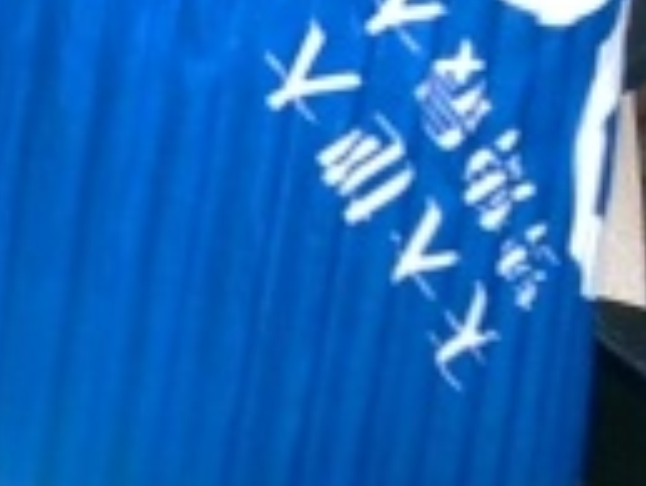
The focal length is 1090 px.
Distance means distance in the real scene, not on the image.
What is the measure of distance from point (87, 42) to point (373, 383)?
2.5 centimetres

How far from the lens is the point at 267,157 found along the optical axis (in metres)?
0.059

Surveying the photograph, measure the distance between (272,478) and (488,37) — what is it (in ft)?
0.088

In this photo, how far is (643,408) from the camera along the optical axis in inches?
3.40

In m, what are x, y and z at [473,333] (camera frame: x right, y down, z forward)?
(0.008, 0.005, 0.066)

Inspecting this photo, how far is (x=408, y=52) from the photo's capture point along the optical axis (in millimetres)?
61

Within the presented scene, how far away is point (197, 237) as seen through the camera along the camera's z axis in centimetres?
5.9

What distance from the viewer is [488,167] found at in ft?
0.212

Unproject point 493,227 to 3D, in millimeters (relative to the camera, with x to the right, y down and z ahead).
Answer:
(9, -1, 66)

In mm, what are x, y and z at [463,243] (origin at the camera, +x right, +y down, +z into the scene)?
(7, 0, 65)

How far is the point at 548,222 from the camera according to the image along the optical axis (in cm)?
6.8

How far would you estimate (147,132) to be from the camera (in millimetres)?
58

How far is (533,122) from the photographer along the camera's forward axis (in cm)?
6.6

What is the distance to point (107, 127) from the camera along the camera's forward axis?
0.189 ft

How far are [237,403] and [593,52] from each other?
2.8 cm
